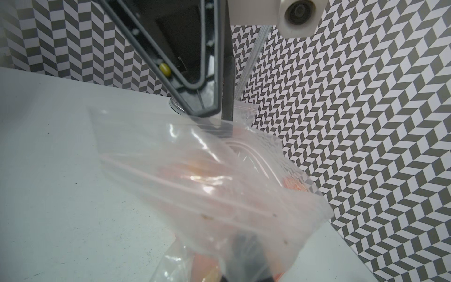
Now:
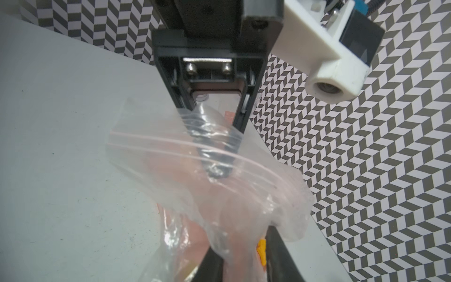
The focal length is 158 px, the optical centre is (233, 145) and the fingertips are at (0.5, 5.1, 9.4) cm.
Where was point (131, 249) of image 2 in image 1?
[148, 263]
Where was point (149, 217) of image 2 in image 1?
[163, 232]
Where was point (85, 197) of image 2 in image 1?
[104, 219]
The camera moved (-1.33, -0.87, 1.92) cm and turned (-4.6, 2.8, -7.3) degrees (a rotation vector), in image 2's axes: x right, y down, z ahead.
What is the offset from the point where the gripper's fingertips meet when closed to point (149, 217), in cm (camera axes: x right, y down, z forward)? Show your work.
Match in image 1: (163, 232)
Lens distortion: small
Corrected for the turn = (163, 232) rotated by (4.6, -2.8, 7.3) degrees = (147, 208)
Shift in y = 208 - 217 = -9 px, too small to triangulate
Estimated depth ~ 26.1 cm
Right of the camera ~ -14.0 cm
Down from the camera ~ 11.0 cm
Offset = (right, down, depth) - fingertips = (-14.0, 11.0, 26.1) - (0.5, 5.1, 9.4) = (-14.5, 5.9, 16.7) cm
Would the fingertips close on that exact spot? no
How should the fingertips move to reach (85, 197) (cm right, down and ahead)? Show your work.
Match in image 1: (104, 219)
Lens distortion: small
Corrected for the turn = (104, 219) rotated by (4.6, -2.8, 7.3) degrees = (87, 189)
Shift in y = 189 - 197 = -8 px, too small to triangulate
Estimated depth ~ 22.9 cm
Right of the camera ~ -21.7 cm
Down from the camera ~ 7.0 cm
Offset = (right, down, depth) - fingertips = (-21.7, 7.0, 22.9) - (0.5, 5.1, 9.4) = (-22.2, 1.9, 13.5) cm
Would the fingertips close on that exact spot? no
